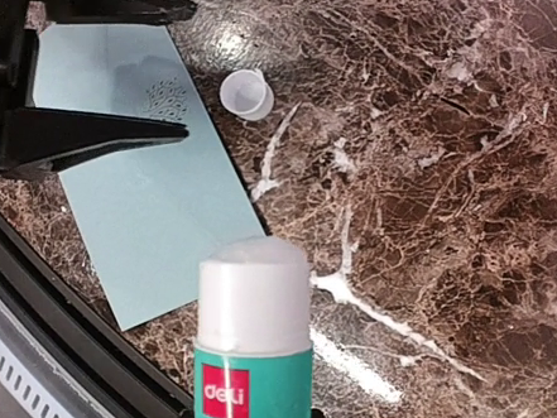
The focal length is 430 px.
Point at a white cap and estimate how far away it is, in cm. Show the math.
Location: (254, 282)
Endpoints: (253, 239), (253, 354)
Size in pixels = 354 - 239 = 115 px
Physical size ~ 2.1 cm
Depth = focal length * physical size / size in pixels = 430 * 2.1 / 115 = 7.9 cm
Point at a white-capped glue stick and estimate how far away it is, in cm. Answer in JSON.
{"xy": [254, 345], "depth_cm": 7.1}
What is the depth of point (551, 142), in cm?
19.0
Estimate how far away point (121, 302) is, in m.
0.255
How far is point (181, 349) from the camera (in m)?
0.253
